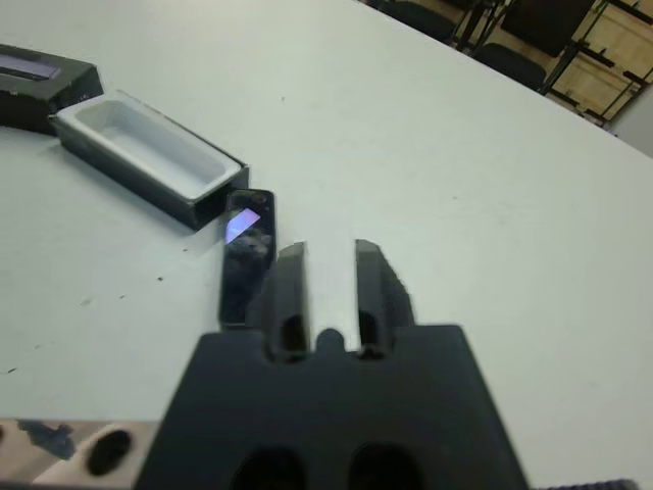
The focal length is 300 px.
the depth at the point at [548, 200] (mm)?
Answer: 303 millimetres
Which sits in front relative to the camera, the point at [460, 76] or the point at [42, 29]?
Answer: The point at [42, 29]
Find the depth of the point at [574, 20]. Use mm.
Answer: 1762 millimetres
